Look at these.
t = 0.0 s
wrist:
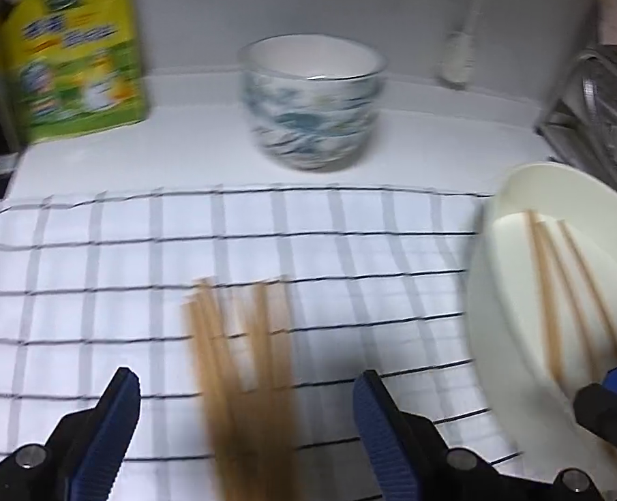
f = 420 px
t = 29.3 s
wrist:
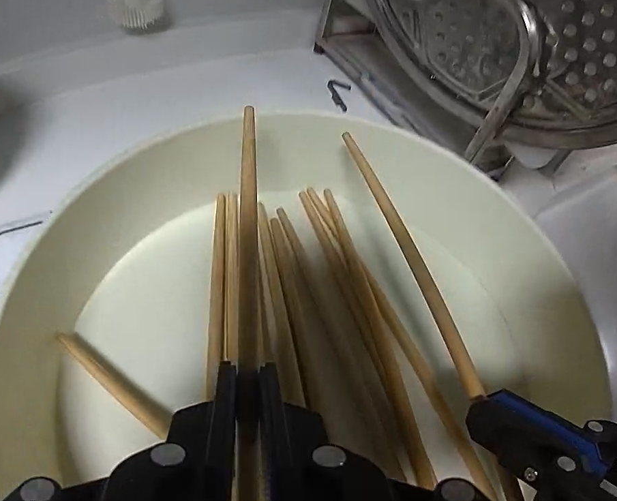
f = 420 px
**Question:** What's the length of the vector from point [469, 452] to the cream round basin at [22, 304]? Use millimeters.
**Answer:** 225 mm.

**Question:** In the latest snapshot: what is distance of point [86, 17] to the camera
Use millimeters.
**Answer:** 274 mm.

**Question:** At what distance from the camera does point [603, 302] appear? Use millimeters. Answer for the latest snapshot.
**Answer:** 318 mm.

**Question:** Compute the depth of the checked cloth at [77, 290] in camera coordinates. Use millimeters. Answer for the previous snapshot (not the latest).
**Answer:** 259 mm.

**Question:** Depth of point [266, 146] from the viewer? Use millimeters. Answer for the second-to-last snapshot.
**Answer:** 353 mm.

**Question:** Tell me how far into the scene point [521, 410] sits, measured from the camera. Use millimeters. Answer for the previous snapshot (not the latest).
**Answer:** 222 mm.

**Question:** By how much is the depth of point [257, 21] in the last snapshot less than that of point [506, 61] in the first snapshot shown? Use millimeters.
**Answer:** 100 mm.

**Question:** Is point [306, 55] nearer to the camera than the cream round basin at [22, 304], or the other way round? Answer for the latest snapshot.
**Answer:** The cream round basin at [22, 304].

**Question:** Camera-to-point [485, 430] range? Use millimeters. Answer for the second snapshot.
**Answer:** 137 mm.

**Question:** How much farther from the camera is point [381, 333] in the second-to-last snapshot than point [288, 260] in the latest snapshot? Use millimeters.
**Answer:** 60 mm.

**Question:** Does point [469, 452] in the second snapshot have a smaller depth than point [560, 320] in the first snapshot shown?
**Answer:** Yes.

